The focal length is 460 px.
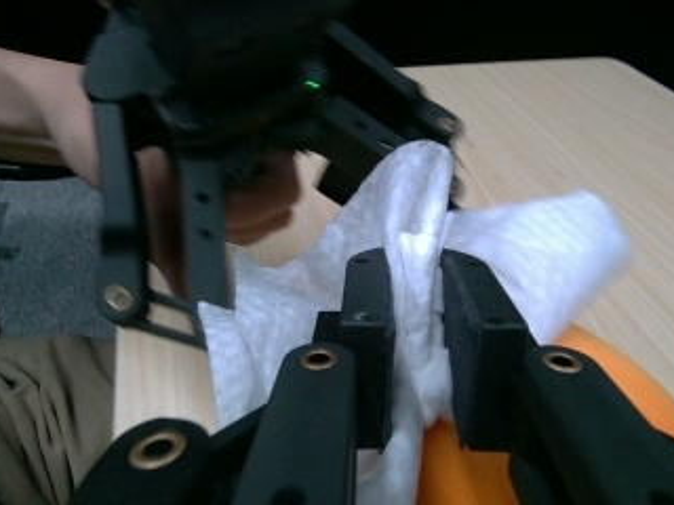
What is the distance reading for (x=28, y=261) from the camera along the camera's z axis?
115.4 centimetres

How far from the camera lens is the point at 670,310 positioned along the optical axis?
275mm

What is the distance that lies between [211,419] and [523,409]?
0.606 feet

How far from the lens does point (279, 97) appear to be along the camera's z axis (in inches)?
5.58

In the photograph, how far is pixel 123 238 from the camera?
123mm

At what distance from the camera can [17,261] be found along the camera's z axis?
3.783ft

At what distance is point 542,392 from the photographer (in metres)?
0.06

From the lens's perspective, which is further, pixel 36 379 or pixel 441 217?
pixel 36 379

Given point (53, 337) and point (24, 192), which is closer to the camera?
point (53, 337)

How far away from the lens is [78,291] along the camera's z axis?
43.01 inches

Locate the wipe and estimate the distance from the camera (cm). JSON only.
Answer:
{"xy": [386, 224], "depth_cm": 11.3}

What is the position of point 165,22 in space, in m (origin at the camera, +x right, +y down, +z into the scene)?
(-0.042, -0.056, 0.114)

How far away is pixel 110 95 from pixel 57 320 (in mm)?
1067

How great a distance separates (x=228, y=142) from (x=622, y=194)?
35.0 centimetres

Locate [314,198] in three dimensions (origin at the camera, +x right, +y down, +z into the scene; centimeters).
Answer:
(-1.6, -4.0, 34.5)

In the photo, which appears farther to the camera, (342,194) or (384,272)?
(342,194)

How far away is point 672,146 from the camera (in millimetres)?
426

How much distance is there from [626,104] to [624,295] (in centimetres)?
31.6
